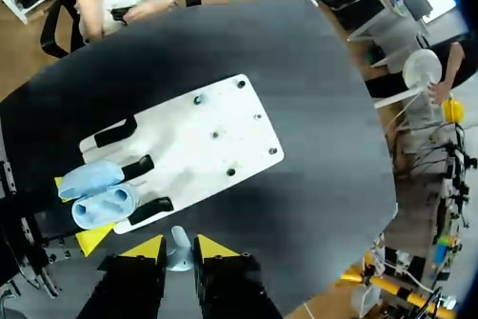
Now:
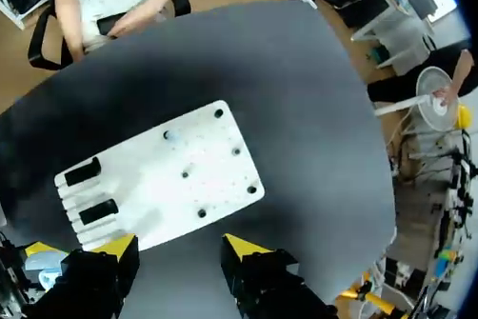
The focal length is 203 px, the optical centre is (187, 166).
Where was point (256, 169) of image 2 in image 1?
[275, 133]
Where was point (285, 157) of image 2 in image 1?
[298, 125]
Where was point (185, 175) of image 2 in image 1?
[215, 135]
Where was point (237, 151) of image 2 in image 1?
[259, 116]
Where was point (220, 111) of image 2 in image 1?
[242, 82]
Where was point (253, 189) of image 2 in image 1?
[274, 151]
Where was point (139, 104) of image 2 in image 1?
[169, 74]
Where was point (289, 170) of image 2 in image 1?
[302, 137]
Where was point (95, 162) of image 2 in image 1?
[130, 122]
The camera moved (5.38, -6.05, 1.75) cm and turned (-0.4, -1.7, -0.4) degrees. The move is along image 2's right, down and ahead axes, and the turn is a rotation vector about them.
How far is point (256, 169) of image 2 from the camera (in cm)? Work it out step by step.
Match in image 1: (275, 133)
Lens distortion: too large to triangulate
Depth by eye ≈ 29.6 cm
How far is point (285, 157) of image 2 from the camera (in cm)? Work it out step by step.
Match in image 1: (298, 125)
Lens distortion: too large to triangulate
Depth by eye ≈ 29.8 cm
